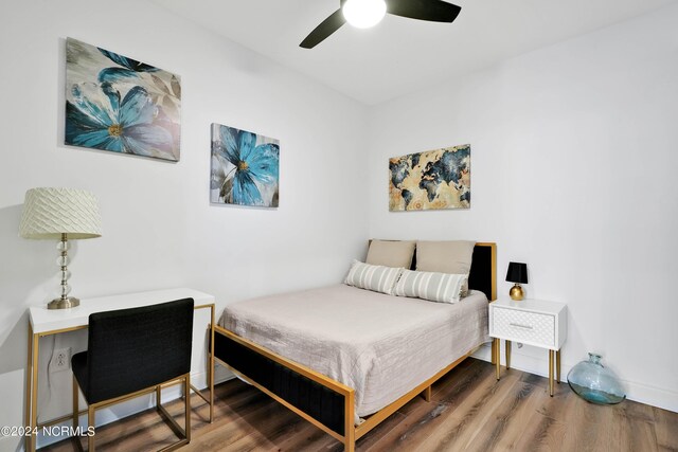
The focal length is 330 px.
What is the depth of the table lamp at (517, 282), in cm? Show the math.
Edges: (516, 261), (516, 300)
Real span ≈ 31.2 cm
Apparent span = 300 - 261 = 39 px
Depth = focal length · real span / apparent span = 330 · 31.2 / 39 = 264.0 cm
